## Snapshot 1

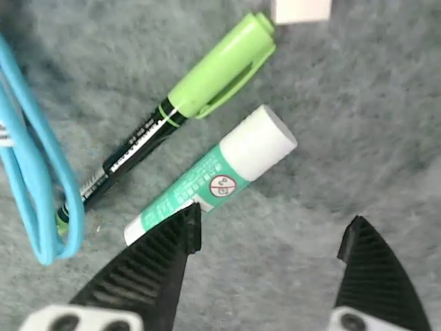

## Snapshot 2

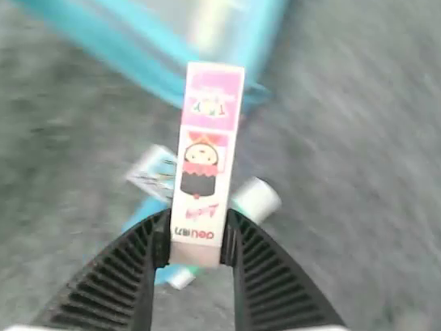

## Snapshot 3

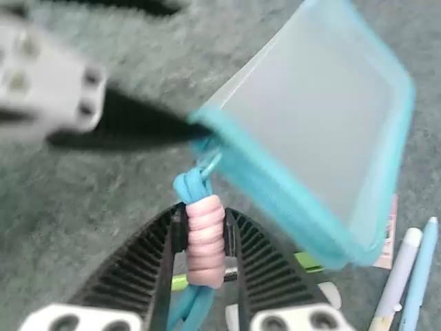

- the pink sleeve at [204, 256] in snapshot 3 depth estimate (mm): 126
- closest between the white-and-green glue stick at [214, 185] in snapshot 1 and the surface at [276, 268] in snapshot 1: white-and-green glue stick at [214, 185] in snapshot 1
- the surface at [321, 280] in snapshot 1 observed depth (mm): 163
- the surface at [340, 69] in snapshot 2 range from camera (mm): 256
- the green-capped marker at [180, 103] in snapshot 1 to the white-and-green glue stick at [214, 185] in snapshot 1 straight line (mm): 32
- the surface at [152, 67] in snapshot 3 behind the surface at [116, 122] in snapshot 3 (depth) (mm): 146
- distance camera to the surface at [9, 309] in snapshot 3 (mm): 201
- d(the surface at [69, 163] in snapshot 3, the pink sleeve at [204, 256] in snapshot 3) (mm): 151
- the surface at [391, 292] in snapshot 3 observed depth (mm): 238
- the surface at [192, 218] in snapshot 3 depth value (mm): 131
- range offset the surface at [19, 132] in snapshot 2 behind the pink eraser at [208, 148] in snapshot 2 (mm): 108
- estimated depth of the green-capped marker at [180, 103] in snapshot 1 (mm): 111
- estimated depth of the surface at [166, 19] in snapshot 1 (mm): 109
